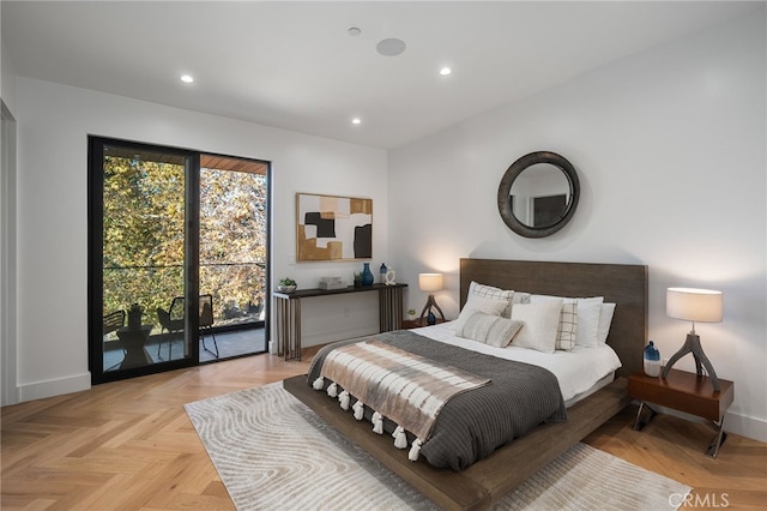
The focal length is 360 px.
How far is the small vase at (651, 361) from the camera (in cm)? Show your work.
Edge pixels: (651, 340), (651, 377)
Real size ~ 27.0 cm
Size in the image = 377 - 340 = 37 px
Depth = focal length * real size / size in the image = 360 * 27.0 / 37 = 262.7 cm
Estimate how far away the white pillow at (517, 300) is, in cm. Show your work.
Edge pixels: (518, 291), (509, 318)
Real size ~ 26.8 cm
Size in the image = sqrt((518 - 509)**2 + (318 - 291)**2) = 28 px
Depth = focal length * real size / size in the image = 360 * 26.8 / 28 = 344.6 cm
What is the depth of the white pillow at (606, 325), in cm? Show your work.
Edge pixels: (610, 302), (600, 343)
Real size ~ 35.9 cm
Size in the image = sqrt((610 - 600)**2 + (343 - 302)**2) = 42 px
Depth = focal length * real size / size in the image = 360 * 35.9 / 42 = 307.7 cm
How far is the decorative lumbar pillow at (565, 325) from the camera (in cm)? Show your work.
Edge pixels: (571, 300), (564, 351)
Real size ~ 41.1 cm
Size in the image = sqrt((571 - 564)**2 + (351 - 300)**2) = 51 px
Depth = focal length * real size / size in the image = 360 * 41.1 / 51 = 290.1 cm
